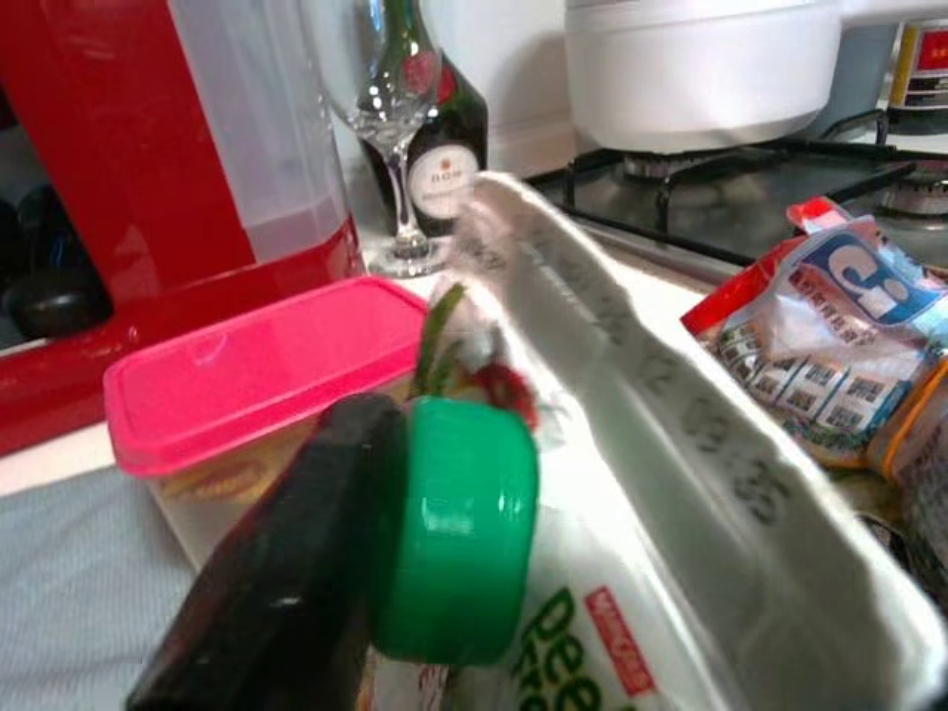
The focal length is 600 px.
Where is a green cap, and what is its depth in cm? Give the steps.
Location: (452, 547)
Opposite edges: (436, 663), (474, 403)
Apparent size = sqrt((474 - 436)^2 + (663 - 403)^2) = 263 px
Actual size: about 3.4 cm
Distance from the camera = focal length * actual size / apparent size = 600 * 3.4 / 263 = 7.8 cm
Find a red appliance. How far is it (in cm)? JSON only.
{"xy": [99, 82], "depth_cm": 24.0}
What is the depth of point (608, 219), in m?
0.408
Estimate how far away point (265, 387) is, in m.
0.173
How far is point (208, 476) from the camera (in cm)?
15.9
